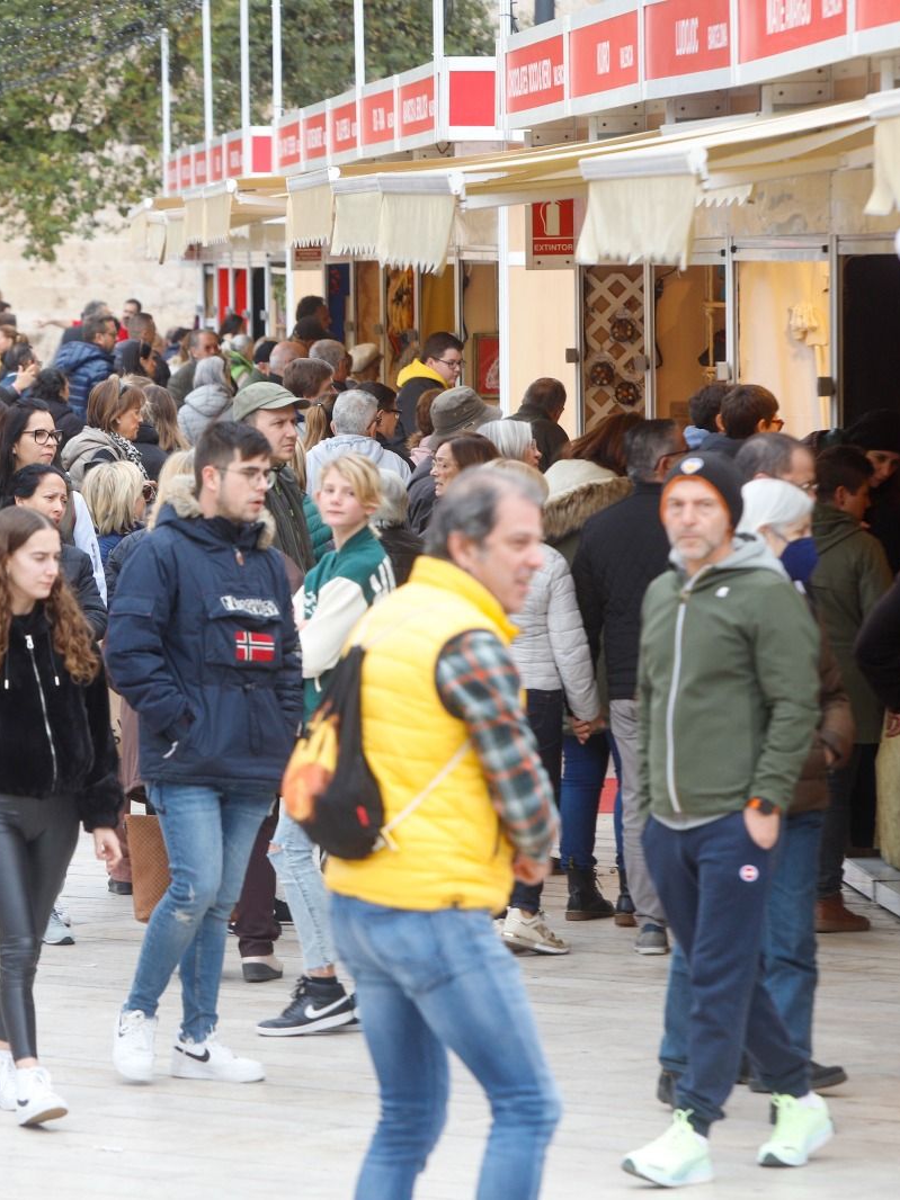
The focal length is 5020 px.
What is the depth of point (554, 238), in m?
27.828
